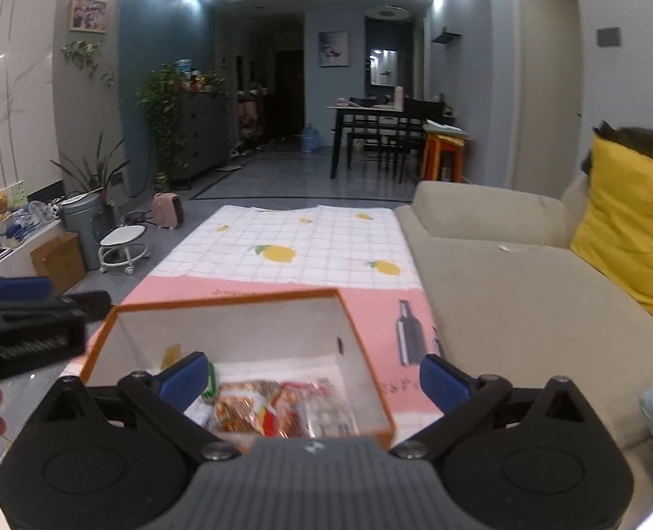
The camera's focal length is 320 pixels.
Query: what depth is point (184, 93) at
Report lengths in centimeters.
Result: around 258.1 cm
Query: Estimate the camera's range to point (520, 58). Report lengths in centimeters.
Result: around 174.4 cm
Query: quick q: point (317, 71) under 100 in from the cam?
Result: no
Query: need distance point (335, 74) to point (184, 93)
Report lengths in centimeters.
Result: around 261.9 cm
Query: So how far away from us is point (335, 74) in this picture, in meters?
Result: around 4.366 m
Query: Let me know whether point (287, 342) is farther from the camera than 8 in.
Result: yes
